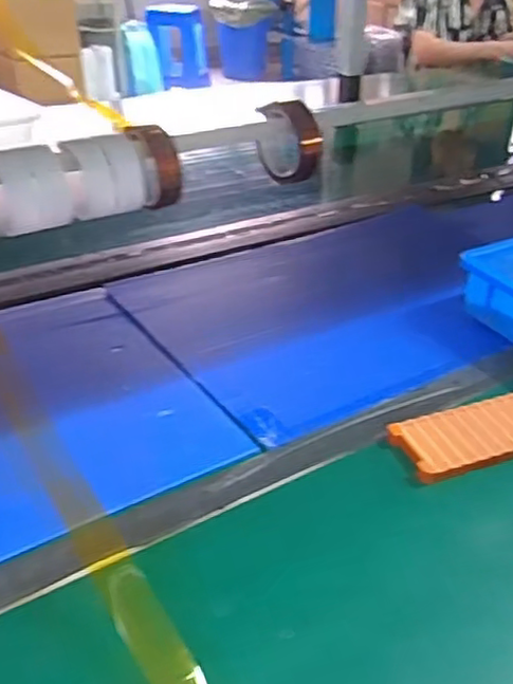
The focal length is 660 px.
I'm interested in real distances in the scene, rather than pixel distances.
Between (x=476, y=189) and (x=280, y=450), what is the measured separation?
83.8cm

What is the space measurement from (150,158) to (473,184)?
0.713 metres

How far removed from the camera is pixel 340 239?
1.100 meters

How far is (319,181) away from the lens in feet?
5.504

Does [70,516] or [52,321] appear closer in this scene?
[70,516]

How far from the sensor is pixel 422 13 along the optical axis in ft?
8.147

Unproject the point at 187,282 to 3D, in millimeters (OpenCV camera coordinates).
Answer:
(-90, -76, 903)

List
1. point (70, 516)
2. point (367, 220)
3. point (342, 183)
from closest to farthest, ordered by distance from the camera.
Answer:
point (70, 516), point (367, 220), point (342, 183)

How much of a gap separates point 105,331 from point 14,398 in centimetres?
26.3

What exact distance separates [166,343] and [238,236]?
31.9 centimetres

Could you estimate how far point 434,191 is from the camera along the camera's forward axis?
129.5 cm

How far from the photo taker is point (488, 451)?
0.608 metres

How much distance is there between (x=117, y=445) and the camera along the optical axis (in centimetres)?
64.5

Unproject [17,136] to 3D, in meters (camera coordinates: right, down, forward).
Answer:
(-0.417, -0.354, 1.257)

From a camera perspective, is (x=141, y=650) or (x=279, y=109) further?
(x=279, y=109)

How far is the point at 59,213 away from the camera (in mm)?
730

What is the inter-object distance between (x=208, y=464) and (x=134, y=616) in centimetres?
20.5

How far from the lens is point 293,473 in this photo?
595 millimetres

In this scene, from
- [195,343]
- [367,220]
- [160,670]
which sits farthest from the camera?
[367,220]

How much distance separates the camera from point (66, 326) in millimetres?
828

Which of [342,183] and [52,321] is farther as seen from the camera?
[342,183]

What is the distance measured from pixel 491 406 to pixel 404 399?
0.295 ft

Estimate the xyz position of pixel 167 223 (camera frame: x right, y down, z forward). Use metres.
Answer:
(-0.143, -0.189, 1.127)
